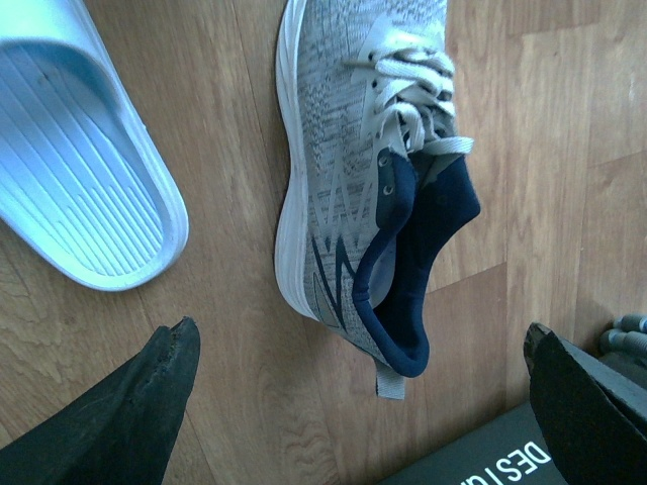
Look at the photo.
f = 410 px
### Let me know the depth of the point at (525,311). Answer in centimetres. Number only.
43.7

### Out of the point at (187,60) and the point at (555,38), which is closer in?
point at (187,60)

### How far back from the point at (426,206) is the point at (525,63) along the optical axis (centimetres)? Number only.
12.6

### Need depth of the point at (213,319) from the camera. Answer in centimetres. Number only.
30.9

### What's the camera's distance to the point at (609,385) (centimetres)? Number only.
7.5

